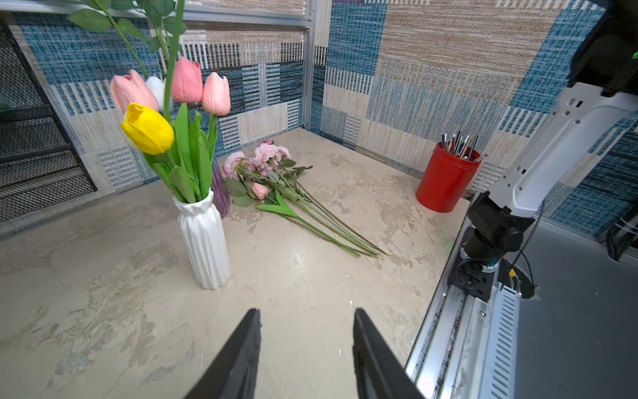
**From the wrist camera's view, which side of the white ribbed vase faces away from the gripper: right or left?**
left

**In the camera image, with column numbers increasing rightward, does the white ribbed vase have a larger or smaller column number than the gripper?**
smaller

